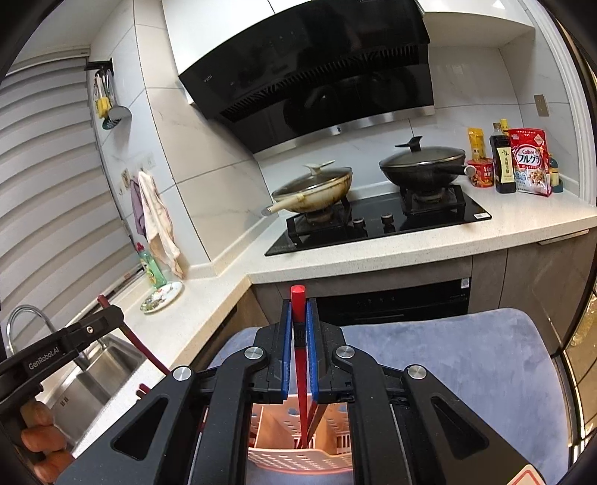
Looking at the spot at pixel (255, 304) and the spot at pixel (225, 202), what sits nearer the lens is the spot at pixel (255, 304).
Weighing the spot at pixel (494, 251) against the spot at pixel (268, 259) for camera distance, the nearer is the spot at pixel (494, 251).
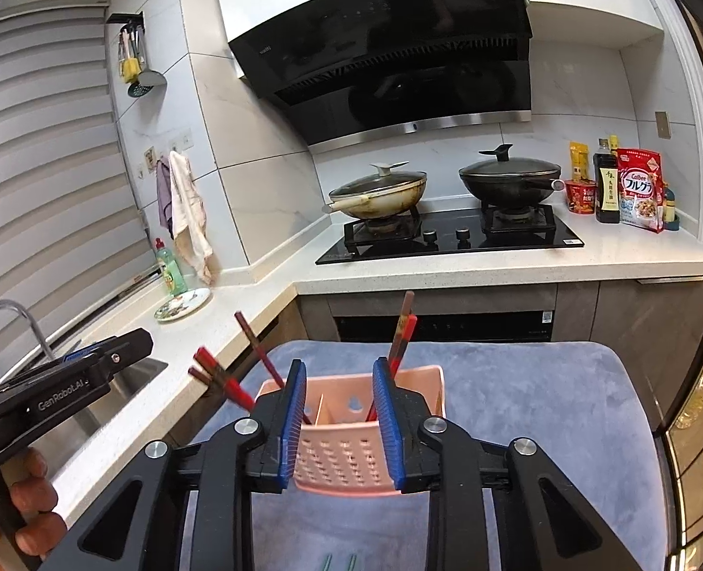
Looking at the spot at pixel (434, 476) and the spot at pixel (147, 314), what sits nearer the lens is the spot at pixel (434, 476).
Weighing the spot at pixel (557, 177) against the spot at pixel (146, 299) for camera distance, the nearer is the spot at pixel (557, 177).
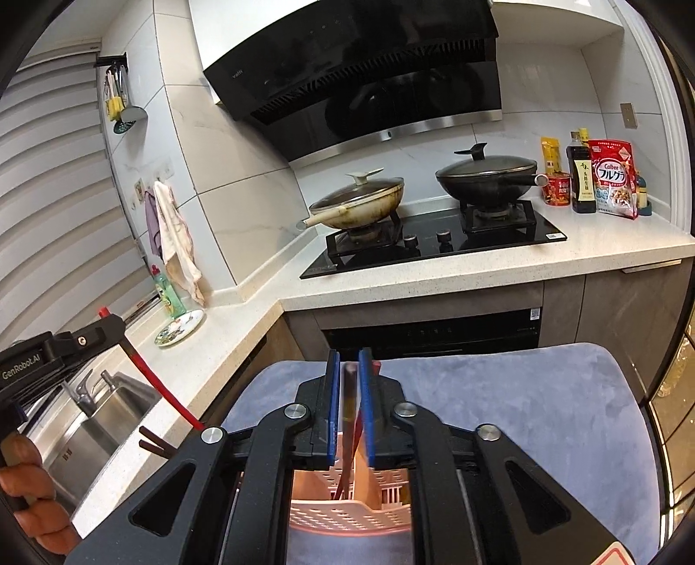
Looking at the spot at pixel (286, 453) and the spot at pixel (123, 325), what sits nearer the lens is the spot at pixel (286, 453).
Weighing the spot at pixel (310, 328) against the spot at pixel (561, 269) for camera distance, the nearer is the spot at pixel (561, 269).
